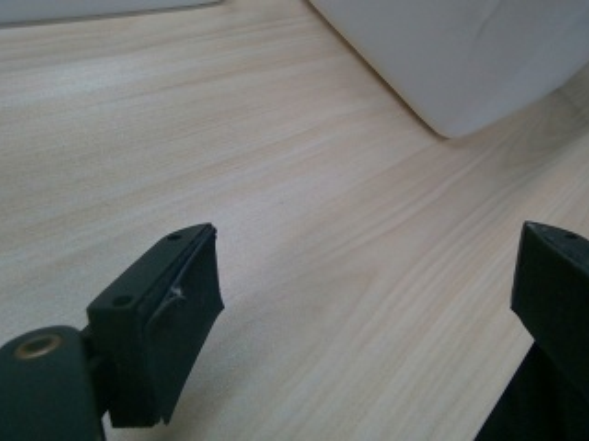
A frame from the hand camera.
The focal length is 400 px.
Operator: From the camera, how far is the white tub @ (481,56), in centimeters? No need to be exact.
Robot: 20
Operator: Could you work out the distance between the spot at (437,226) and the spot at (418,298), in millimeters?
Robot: 46
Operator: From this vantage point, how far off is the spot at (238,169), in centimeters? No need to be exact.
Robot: 18
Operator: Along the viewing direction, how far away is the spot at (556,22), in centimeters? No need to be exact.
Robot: 17
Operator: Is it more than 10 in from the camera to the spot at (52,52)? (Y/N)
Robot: N
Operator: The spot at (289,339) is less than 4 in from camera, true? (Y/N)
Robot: N
